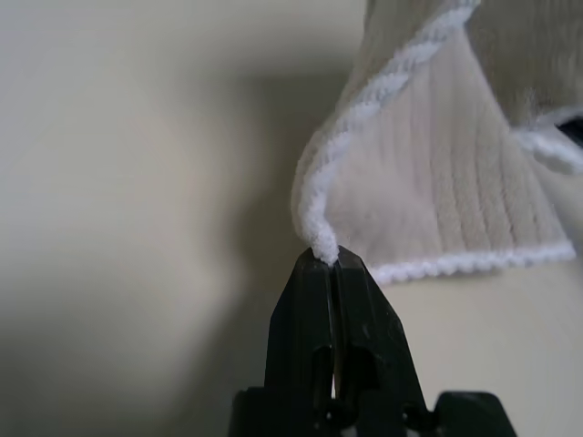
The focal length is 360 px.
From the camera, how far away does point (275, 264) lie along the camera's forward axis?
0.531 feet

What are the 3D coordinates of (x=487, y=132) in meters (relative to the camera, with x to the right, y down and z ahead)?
(0.105, -0.047, 0.190)

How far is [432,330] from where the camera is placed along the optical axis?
188 mm

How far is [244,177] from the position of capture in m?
0.189

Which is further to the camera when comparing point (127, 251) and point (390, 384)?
point (127, 251)

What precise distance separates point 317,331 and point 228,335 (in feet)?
0.228

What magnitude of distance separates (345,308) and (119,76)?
18.3 cm

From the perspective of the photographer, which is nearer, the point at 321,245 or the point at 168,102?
the point at 321,245

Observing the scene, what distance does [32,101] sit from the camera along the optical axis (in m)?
0.159

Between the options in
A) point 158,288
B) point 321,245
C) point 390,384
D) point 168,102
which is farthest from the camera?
point 168,102

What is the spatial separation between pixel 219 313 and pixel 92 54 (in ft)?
0.529

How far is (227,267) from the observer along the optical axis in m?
0.151

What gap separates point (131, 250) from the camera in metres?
0.139

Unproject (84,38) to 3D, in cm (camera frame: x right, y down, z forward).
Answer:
(-11.6, -10.2, 20.0)

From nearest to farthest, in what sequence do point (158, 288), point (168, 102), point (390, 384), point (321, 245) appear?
1. point (390, 384)
2. point (321, 245)
3. point (158, 288)
4. point (168, 102)

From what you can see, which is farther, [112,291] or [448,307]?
[448,307]

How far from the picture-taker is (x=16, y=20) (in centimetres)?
18.4

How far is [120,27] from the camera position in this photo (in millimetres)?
219

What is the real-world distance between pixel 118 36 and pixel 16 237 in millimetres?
147

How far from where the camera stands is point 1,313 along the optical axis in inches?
4.27

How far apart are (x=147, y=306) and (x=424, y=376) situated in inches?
5.06

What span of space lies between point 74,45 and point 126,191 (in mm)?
103

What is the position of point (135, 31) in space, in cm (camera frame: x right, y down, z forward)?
(-9.7, -11.8, 22.2)
